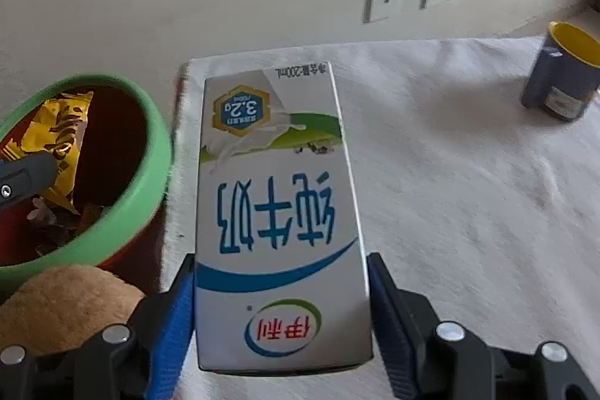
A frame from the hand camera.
**Question:** The milk carton at column 280, row 264 width? Round it.
**Answer:** Just about 5 cm.

**Question:** the depth at the milk carton at column 280, row 264? Round it.
**Answer:** About 10 cm.

